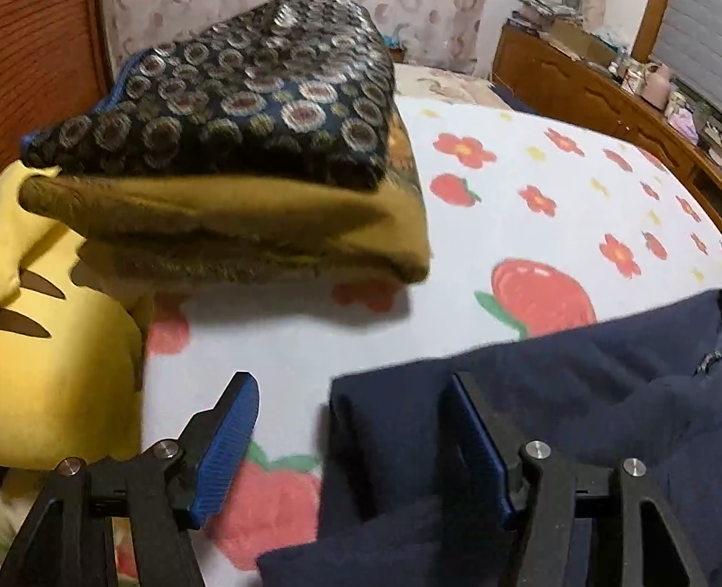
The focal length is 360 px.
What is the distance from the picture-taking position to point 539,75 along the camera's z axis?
1499 mm

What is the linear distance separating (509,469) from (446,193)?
18.0cm

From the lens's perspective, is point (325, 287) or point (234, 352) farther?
point (325, 287)

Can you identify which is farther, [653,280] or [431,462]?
[653,280]

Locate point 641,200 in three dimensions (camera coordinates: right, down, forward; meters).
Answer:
(0.303, -0.099, 0.286)

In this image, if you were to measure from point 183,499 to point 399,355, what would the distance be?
0.101 meters

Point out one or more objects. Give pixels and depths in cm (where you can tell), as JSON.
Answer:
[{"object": "navy garment", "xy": [618, 401], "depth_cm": 12.9}, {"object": "yellow plush toy", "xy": [44, 353]}]

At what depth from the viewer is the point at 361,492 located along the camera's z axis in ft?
0.346

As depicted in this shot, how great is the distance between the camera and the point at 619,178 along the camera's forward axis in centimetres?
30.3

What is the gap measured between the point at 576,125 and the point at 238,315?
183.8 centimetres

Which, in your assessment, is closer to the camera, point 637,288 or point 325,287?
point 325,287

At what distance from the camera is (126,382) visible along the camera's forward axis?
0.298 meters

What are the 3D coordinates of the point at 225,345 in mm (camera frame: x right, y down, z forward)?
(-54, 21, 135)

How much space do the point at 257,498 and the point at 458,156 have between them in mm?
250

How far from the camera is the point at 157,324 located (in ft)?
0.444

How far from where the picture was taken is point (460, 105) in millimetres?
318

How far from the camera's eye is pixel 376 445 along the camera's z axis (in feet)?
0.355

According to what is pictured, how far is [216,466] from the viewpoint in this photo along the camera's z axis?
0.252 feet
